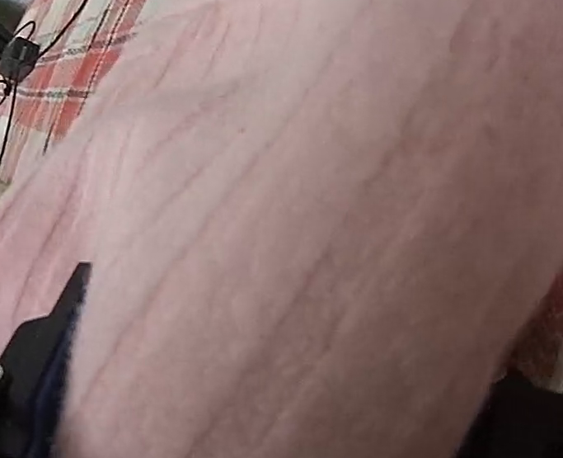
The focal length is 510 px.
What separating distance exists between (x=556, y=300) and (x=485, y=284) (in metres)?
0.044

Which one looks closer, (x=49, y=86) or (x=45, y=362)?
(x=45, y=362)

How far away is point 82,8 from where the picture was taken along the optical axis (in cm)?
51.7

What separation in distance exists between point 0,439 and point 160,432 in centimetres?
2.7

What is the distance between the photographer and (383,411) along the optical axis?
76 mm

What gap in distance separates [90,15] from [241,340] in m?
0.509

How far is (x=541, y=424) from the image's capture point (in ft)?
0.236

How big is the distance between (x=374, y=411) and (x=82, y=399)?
1.89 inches

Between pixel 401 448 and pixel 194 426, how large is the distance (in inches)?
1.30

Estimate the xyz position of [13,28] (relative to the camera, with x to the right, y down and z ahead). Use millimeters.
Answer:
(-648, -470, 1038)

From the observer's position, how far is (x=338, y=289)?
0.259 feet

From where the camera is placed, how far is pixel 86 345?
8.5 centimetres

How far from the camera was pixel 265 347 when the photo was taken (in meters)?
0.078

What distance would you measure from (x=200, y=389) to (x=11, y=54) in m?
0.677

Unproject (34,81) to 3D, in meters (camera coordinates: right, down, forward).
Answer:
(-0.314, -0.181, 0.572)

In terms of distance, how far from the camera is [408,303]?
78mm

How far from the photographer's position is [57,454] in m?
0.077

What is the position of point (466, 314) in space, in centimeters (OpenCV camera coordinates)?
(3.0, 1.5, 7.8)

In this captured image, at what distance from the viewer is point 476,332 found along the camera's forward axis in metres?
0.079
